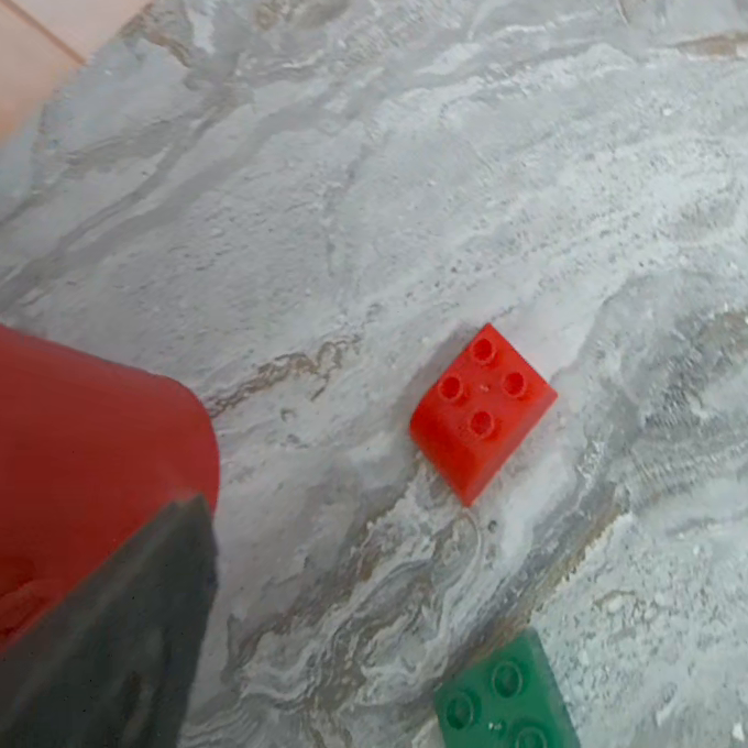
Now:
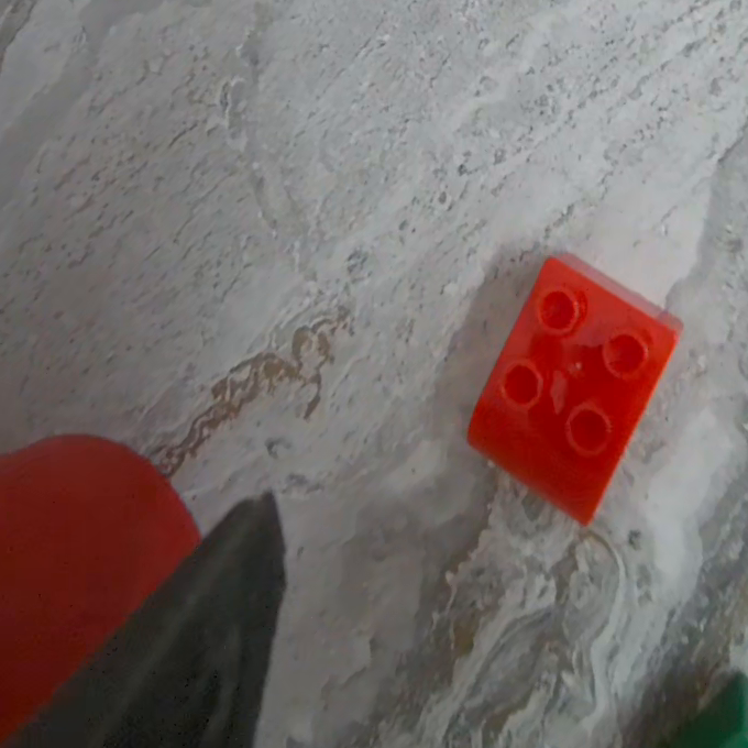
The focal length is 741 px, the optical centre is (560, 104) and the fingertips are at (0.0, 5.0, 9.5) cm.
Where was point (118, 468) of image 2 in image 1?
[179, 398]
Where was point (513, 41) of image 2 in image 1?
[504, 203]
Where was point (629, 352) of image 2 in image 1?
[517, 388]
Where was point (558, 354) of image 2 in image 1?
[478, 376]
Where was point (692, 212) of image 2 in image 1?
[580, 329]
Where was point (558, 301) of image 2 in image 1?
[485, 345]
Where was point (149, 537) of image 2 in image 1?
[184, 449]
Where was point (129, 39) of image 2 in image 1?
[281, 144]
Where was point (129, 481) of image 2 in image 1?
[183, 408]
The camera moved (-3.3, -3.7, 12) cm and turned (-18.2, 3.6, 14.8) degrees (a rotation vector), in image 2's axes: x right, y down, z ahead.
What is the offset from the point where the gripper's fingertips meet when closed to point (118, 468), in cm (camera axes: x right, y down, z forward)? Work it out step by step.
Match in image 1: (179, 398)
Lens distortion: small
With the camera's turn undone = (179, 398) rotated by (18.2, -3.6, -14.8) degrees = (210, 242)
Disparity in y = 242 - 468 = -226 px
Pixels from centre = 242 - 104 = 138 px
Depth = (focal length · move down - pixels from centre · move ahead) / disparity = (741 · (-3.7) - 138 · 12) / (-226) = (-2741.7 - 1656) / (-226) = -4397.7 / (-226) = 19.5 cm
Right of the camera ≈ -11.6 cm
Down from the camera ≈ 8.9 cm
From the fingertips = (right, down, depth) - fingertips = (-11.6, 8.9, 19.5) - (0.0, 5.0, 9.5) = (-11.6, 3.9, 10.0) cm
If I closed now, would that point be between the fingertips? no
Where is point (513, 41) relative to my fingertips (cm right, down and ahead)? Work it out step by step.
Match in image 1: (504, 203)
Lens distortion: small
With the camera's turn undone = (504, 203) rotated by (18.2, -3.6, -14.8) degrees = (453, -15)
Disparity in x = 453 - 513 = -60 px
Pixels from centre = 453 - 560 = -107 px
Depth = (focal length · move right - pixels from centre · move ahead) / disparity = (741 · (-3.3) - (-107) · 12) / (-60) = (-2445.3 - (-1284)) / (-60) = -1161.3 / (-60) = 19.4 cm
Right of the camera = (x - centre x) · depth / focal length = (513 - 560) · 19.4 / 741 = -1.2 cm
Down from the camera = (y - centre y) · depth / focal length = (41 - 104) · 19.4 / 741 = -1.6 cm
From the fingertips = (right, down, depth) - fingertips = (-1.2, -1.6, 19.4) - (0.0, 5.0, 9.5) = (-1.2, -6.6, 9.9) cm
If I closed now, would that point be between the fingertips? no
